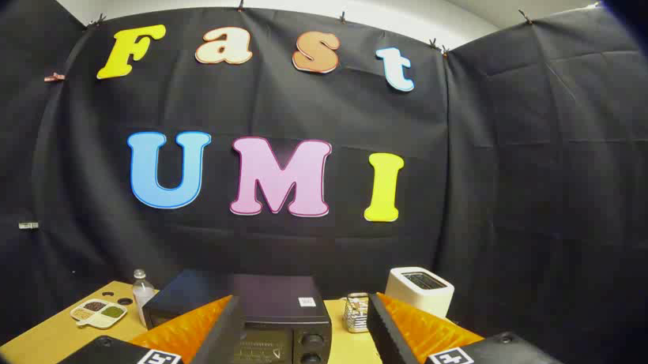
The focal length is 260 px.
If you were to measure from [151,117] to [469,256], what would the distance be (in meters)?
1.450

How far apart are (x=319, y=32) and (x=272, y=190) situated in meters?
0.876

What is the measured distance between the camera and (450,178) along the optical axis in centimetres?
110.9

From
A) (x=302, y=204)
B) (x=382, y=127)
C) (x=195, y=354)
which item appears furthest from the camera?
(x=382, y=127)

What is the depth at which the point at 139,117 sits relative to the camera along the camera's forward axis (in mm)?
753

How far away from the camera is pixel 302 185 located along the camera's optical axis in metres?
0.928

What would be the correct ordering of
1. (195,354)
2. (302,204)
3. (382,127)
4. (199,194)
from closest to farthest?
(195,354) < (199,194) < (302,204) < (382,127)

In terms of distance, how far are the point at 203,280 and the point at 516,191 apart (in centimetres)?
110.5

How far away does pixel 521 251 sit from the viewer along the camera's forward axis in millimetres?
744

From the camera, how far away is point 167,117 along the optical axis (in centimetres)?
79.1

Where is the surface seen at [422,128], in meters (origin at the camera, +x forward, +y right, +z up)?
(1.118, 0.457, 0.283)

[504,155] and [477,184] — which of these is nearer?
[504,155]

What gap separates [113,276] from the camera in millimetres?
674

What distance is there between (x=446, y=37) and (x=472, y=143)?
899mm

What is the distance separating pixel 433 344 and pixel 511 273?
3.384 ft

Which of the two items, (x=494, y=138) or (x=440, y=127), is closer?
(x=494, y=138)

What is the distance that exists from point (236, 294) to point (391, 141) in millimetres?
895

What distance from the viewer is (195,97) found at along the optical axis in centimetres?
82.8

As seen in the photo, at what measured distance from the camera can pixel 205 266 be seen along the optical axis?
0.800 metres

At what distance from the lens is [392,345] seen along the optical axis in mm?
86

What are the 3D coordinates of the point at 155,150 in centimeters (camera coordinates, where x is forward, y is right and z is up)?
(77.2, -59.2, 13.7)

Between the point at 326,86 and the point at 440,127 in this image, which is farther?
the point at 440,127

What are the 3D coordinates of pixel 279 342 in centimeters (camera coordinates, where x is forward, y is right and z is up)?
(34.8, -6.9, -30.6)
